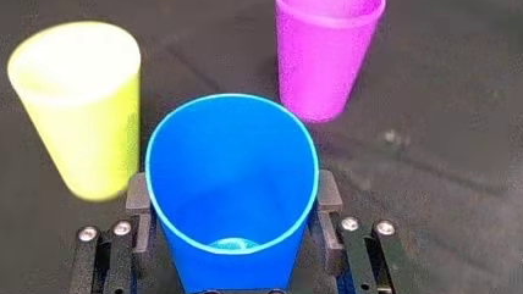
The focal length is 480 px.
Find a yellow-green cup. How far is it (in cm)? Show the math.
Location: (71, 73)
Edge pixels: (39, 135), (138, 82)
Size in the image = sqrt((138 - 39)^2 + (135 - 82)^2) = 112 px
Physical size: about 5.6 cm
Distance = focal length * physical size / size in the image = 480 * 5.6 / 112 = 24.0 cm
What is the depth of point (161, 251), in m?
0.249
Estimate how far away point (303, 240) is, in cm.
25.2
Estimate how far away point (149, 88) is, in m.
0.349
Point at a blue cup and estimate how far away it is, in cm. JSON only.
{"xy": [232, 159], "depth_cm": 20.6}
